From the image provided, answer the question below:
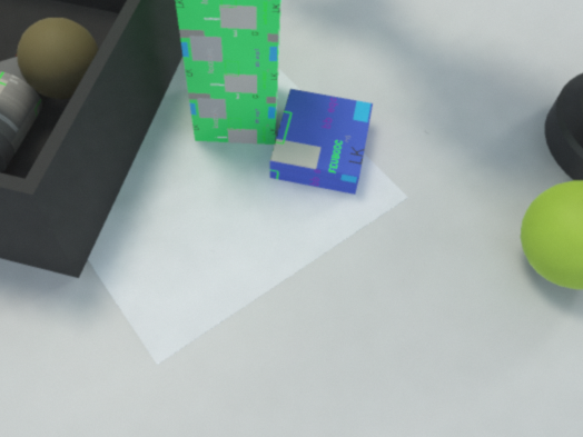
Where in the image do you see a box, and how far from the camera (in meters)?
(320,141), 0.544 meters

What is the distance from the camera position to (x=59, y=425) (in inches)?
17.30

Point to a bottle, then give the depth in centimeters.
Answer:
(1, 121), 51.5 centimeters

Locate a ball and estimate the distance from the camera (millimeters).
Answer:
(56, 56), 498 millimeters

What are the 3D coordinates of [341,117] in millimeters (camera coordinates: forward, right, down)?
(560, 43, -89)

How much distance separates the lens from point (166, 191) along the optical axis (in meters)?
0.543

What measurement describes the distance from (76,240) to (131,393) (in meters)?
0.121

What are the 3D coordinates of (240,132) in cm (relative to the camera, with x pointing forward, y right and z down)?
(56.1, -4.5, -7.6)

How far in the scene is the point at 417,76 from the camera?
2.059 feet

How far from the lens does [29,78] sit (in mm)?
510

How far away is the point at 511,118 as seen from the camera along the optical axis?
60.4 cm

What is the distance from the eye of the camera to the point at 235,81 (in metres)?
0.506

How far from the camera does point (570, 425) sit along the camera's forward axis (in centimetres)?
45.7

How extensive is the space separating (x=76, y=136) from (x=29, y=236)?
8.1 cm

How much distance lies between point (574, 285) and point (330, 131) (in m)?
0.228

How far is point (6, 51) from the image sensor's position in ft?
2.023
